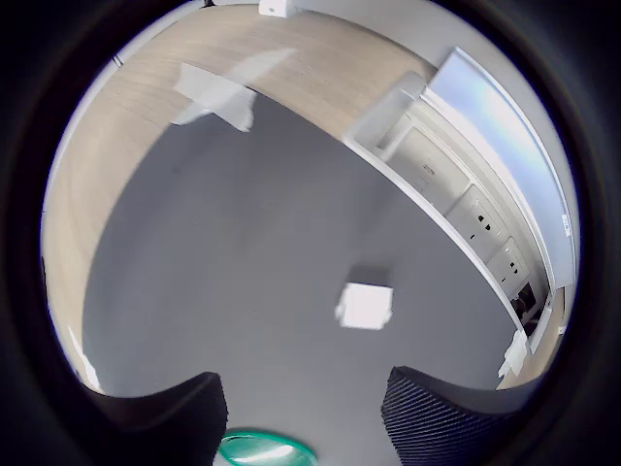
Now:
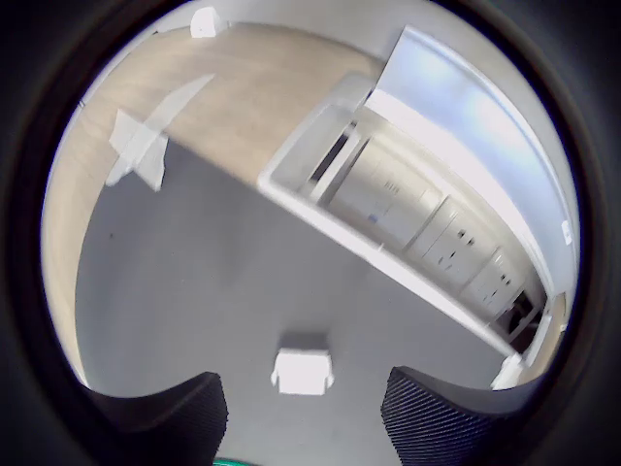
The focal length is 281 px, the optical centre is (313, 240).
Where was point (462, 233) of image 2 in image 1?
[481, 218]
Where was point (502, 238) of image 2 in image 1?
[513, 229]
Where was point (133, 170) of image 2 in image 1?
[213, 112]
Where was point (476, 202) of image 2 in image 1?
[495, 193]
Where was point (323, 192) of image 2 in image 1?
[388, 157]
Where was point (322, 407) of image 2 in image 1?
[377, 342]
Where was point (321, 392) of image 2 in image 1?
[379, 327]
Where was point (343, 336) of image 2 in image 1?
[401, 271]
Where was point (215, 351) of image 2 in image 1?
[285, 281]
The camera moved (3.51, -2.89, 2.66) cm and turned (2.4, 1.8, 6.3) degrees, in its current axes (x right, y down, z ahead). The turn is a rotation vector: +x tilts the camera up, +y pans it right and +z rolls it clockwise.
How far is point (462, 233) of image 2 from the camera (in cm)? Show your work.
Same point in image 1: (481, 218)
Lens distortion: too large to triangulate
Depth by eye ≈ 23.8 cm
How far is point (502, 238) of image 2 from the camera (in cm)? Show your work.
Same point in image 1: (513, 229)
Lens distortion: too large to triangulate
Depth by eye ≈ 22.4 cm
